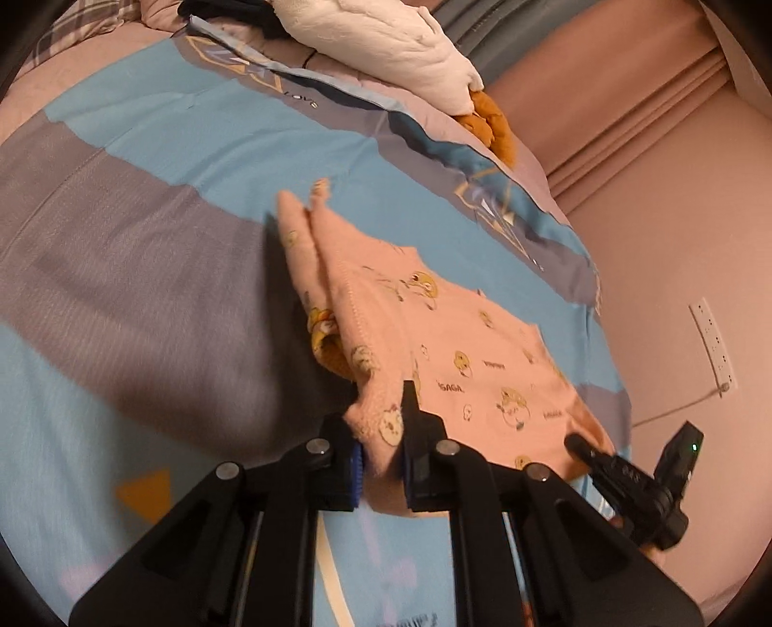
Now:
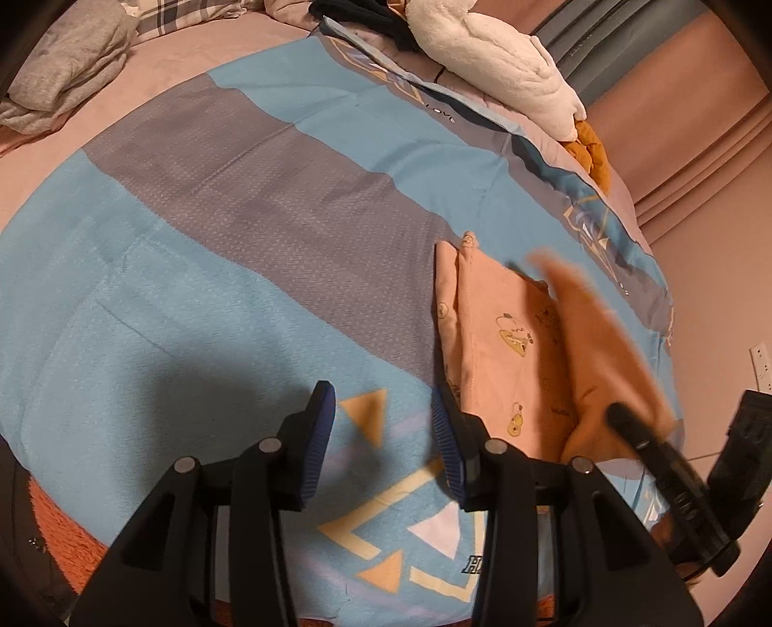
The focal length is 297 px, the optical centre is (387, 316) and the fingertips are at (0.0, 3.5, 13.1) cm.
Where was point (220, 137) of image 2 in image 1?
[31, 185]
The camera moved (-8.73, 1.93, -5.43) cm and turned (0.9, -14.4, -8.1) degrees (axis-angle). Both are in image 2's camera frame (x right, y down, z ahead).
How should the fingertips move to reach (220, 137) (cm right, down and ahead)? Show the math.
Match in image 1: (31, 185)
Lens distortion: too large to triangulate
Depth ≈ 19.4 cm
Right of the camera ≈ -14.7 cm
Down from the camera ≈ -15.7 cm
Offset = (right, down, depth) - fingertips = (-14.7, -15.7, 19.4) - (0.0, 3.5, 13.1) = (-14.7, -19.2, 6.3) cm
Would closing now pinch that exact spot? no
